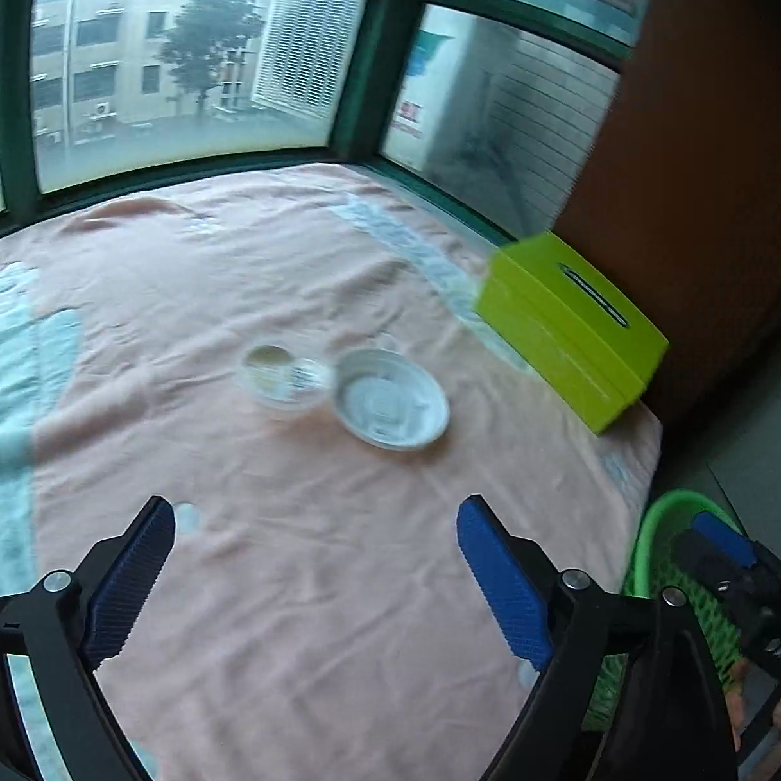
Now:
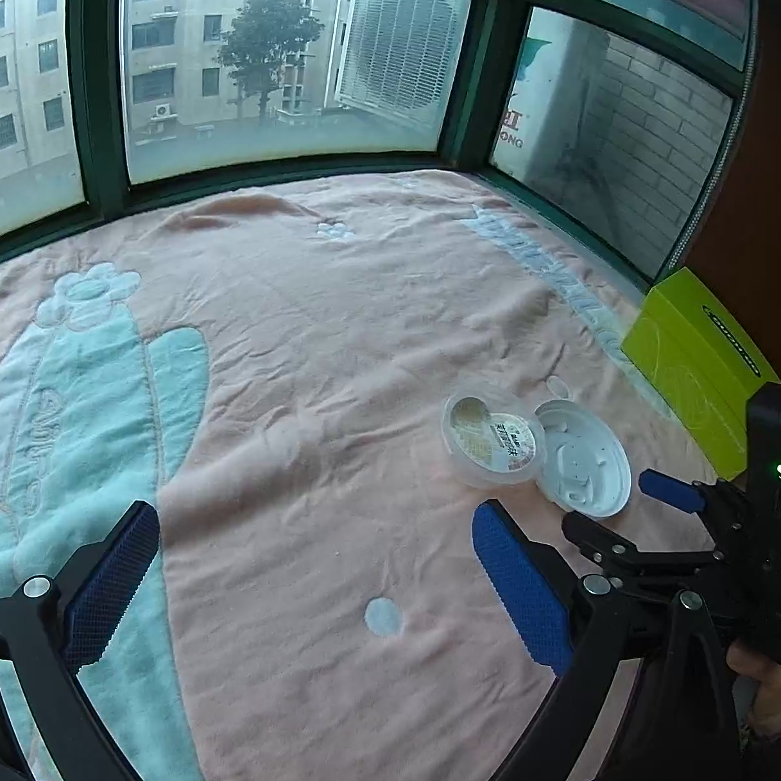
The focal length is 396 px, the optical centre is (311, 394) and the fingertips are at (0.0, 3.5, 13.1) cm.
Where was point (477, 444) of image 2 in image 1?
[265, 379]
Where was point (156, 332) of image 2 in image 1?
[47, 314]
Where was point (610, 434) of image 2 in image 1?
[430, 379]
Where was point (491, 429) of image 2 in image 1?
[286, 370]
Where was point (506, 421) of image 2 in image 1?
[305, 364]
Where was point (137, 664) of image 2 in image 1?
[10, 551]
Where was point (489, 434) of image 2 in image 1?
[282, 373]
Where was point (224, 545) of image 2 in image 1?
[75, 462]
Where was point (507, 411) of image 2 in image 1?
[311, 357]
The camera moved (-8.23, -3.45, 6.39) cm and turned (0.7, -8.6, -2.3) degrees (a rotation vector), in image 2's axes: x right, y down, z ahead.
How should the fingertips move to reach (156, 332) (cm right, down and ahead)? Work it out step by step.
Match in image 1: (47, 314)
Lens distortion: too large to triangulate
Depth ≈ 28.0 cm
Right of the camera ≈ -11.8 cm
Down from the camera ≈ -4.7 cm
Offset = (right, down, depth) - fingertips = (-11.8, -4.7, 28.0) - (0.0, 3.5, 13.1) = (-11.8, -8.2, 14.9) cm
Is that point where the fingertips would close? no
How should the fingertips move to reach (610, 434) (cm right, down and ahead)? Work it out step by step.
Match in image 1: (430, 379)
Lens distortion: too large to triangulate
Depth ≈ 23.7 cm
Right of the camera ≈ 22.8 cm
Down from the camera ≈ 3.0 cm
Offset = (right, down, depth) - fingertips = (22.8, 3.0, 23.7) - (0.0, 3.5, 13.1) = (22.8, -0.5, 10.6) cm
Is that point where the fingertips would close? no
